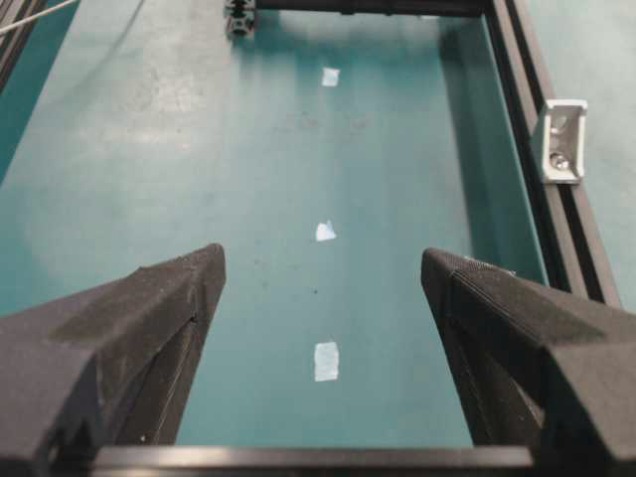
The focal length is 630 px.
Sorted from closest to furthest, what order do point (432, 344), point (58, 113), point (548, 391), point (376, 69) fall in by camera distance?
1. point (548, 391)
2. point (432, 344)
3. point (58, 113)
4. point (376, 69)

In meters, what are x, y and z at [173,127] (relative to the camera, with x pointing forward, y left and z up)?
(0.366, 0.078, 0.062)

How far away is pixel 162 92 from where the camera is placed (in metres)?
0.385

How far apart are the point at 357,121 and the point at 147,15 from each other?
0.571 ft

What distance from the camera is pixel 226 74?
39.7cm

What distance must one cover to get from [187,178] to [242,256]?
0.202 ft

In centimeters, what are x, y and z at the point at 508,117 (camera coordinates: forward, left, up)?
(37.6, -11.9, 7.0)

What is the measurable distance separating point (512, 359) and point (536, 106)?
0.265 metres

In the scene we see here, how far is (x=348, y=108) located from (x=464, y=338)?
0.261 metres

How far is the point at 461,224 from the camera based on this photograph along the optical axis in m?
0.326

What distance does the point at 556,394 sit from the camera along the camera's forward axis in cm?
8.8

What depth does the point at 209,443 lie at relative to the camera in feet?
0.831

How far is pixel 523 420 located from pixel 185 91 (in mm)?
312

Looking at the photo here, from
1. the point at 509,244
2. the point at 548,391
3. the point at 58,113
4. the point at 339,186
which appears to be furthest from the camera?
the point at 58,113

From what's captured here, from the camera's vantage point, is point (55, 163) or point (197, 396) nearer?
point (197, 396)

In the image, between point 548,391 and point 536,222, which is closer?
point 548,391

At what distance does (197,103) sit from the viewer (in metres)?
0.379

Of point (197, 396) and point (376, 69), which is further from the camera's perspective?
point (376, 69)

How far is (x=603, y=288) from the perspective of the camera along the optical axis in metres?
0.260

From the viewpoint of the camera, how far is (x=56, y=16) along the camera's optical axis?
429 mm

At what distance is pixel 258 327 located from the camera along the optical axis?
0.938 feet

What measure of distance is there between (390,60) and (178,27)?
0.473 ft

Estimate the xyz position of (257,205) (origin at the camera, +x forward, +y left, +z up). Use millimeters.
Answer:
(331, 27, 15)
